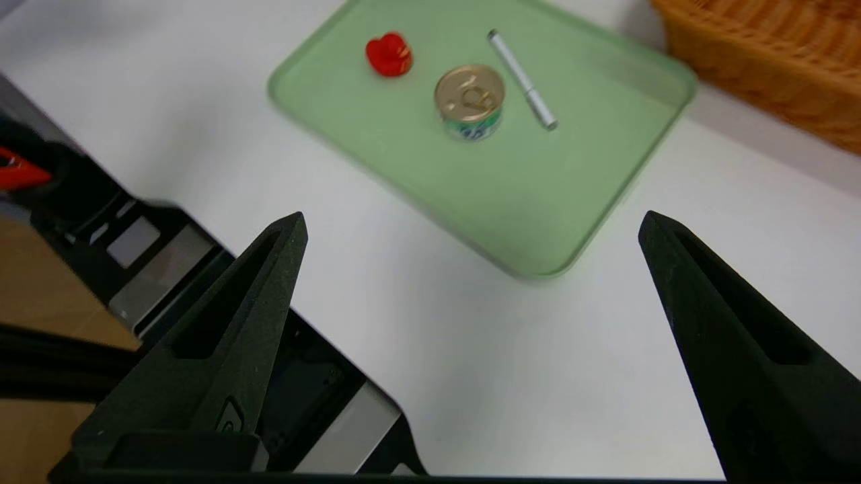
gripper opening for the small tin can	62 mm.
